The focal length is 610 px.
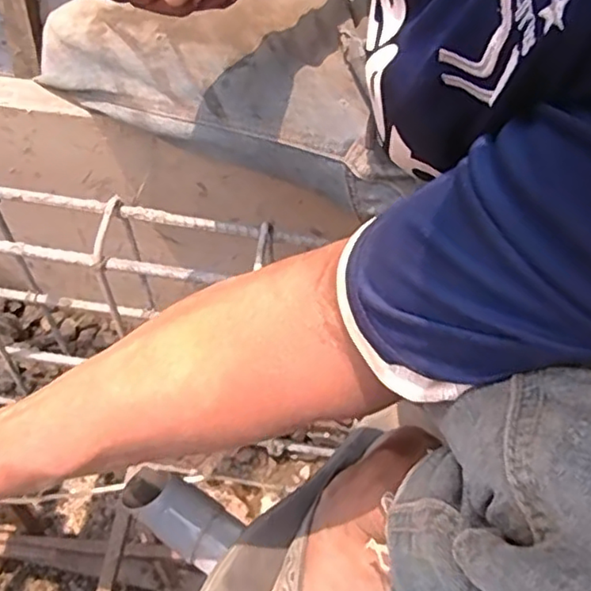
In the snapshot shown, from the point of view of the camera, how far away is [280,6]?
19.19 inches

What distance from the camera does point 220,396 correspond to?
0.962 ft

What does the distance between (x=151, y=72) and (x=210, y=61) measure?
0.203ft

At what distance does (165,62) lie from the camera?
19.51 inches

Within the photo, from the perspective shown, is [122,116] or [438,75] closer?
[438,75]

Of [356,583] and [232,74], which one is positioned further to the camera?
[232,74]

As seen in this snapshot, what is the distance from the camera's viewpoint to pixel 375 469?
1.405 ft

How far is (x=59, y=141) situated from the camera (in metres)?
0.595

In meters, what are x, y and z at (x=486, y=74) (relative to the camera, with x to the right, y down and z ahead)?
(0.061, -0.072, 0.196)

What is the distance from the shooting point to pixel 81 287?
77.5 centimetres

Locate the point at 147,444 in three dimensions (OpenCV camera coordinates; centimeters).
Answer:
(-7.4, 7.2, 30.7)

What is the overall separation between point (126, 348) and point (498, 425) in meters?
0.200

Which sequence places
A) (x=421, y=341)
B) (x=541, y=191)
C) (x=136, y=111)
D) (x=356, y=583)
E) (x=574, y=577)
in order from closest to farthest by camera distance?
1. (x=574, y=577)
2. (x=541, y=191)
3. (x=421, y=341)
4. (x=356, y=583)
5. (x=136, y=111)

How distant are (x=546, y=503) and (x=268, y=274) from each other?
0.621ft

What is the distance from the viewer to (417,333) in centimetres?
21.0

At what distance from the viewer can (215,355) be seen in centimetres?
29.9

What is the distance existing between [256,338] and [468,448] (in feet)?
0.434

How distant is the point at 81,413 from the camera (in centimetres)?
30.8

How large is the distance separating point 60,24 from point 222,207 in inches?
9.81

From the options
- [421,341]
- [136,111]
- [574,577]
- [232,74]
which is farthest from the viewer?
[136,111]

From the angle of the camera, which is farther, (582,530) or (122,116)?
(122,116)

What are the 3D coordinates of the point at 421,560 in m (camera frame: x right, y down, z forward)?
(0.038, 0.081, 0.210)

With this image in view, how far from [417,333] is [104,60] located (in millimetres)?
446
